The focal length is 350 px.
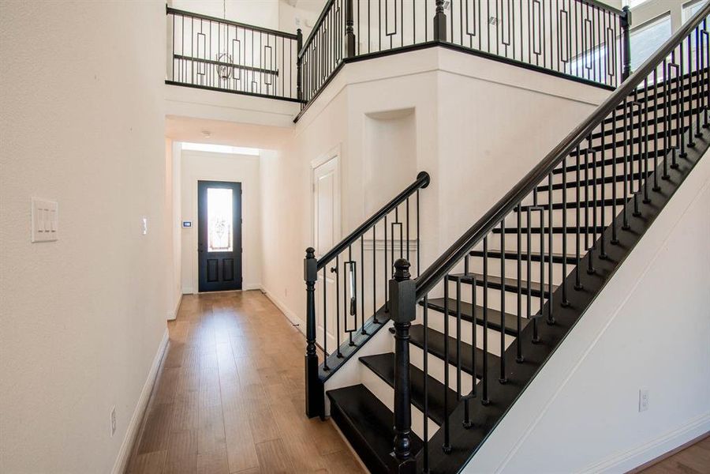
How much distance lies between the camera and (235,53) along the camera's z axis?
246 inches

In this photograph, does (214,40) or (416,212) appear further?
(214,40)

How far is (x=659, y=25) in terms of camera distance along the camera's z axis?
5148 millimetres

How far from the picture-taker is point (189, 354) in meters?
3.78

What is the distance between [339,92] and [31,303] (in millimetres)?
2827

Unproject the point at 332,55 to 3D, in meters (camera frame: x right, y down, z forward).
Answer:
(-0.23, -1.89, 3.70)

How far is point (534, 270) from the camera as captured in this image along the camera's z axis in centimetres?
245

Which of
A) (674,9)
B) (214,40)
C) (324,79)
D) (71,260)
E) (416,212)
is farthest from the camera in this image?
(214,40)

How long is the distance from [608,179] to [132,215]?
10.8 ft

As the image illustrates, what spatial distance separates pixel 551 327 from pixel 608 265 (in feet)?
1.47

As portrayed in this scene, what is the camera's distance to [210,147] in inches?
309

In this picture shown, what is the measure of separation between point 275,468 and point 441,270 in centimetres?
149

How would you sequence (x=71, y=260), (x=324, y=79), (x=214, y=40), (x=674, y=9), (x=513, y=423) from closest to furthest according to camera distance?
(x=71, y=260)
(x=513, y=423)
(x=324, y=79)
(x=674, y=9)
(x=214, y=40)

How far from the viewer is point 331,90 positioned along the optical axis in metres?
3.43

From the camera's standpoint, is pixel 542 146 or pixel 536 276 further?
pixel 542 146

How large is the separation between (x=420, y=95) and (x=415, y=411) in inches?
92.3

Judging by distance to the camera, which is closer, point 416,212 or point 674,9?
point 416,212

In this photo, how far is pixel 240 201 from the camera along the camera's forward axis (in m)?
7.81

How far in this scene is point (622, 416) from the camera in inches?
76.5

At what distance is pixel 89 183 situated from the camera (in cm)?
149

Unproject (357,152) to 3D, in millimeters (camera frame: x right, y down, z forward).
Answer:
(24, -737, 3109)

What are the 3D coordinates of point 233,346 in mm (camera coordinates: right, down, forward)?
(-1374, 1240, 4023)

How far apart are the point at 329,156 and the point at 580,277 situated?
2426 mm
